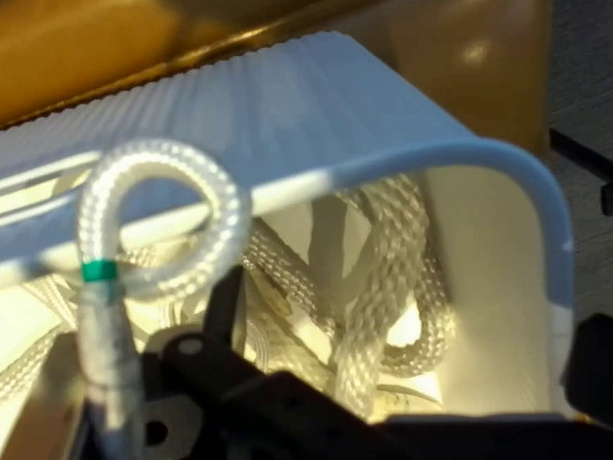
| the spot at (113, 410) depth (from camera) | 10.0 centimeters |
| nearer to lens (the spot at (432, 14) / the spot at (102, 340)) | The spot at (102, 340) |
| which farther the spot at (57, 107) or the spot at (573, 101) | The spot at (573, 101) |
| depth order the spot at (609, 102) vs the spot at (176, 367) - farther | The spot at (609, 102) |
